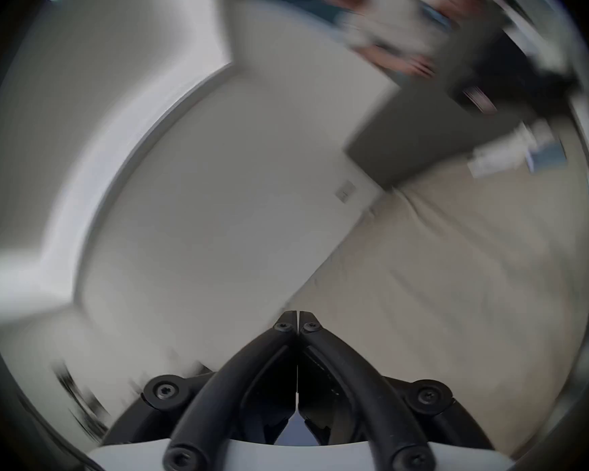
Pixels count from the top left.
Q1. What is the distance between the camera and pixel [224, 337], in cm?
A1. 143 cm

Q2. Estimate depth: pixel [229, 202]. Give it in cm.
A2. 143 cm

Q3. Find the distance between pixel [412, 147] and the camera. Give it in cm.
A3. 88 cm

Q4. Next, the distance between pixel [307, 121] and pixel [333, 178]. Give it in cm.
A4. 56 cm

